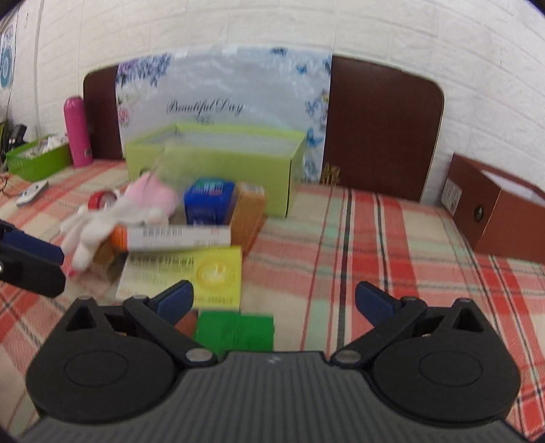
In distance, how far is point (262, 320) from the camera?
0.636 feet

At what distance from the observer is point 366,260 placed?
28.9 cm

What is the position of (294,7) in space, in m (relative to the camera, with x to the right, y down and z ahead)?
(0.039, -0.384, 0.337)

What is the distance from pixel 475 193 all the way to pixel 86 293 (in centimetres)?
54.1

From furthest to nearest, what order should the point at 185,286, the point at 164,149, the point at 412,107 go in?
the point at 412,107
the point at 164,149
the point at 185,286

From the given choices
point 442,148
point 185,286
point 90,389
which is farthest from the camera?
point 442,148

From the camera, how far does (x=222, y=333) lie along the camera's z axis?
180 mm

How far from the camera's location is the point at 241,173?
32.6 centimetres

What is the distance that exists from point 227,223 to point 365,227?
7.51 inches

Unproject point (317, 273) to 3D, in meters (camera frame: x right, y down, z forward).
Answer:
(0.049, 0.059, 0.271)

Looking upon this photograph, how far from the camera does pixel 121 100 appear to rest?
1.532ft

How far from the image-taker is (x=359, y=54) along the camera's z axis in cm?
35.9

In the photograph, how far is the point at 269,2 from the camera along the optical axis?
33.9 centimetres

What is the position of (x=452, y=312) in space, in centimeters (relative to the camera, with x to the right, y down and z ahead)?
(6.3, 3.3, 6.8)

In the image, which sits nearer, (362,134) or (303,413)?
(303,413)

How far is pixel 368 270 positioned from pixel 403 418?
25.8 centimetres

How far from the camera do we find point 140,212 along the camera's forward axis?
0.251 meters

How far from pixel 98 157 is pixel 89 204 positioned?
44.6 cm

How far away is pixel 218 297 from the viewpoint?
0.680 feet

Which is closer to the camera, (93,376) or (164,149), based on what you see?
(93,376)

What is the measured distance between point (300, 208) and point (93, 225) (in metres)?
0.282

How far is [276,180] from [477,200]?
314 millimetres

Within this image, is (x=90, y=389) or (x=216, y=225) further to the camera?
(x=216, y=225)
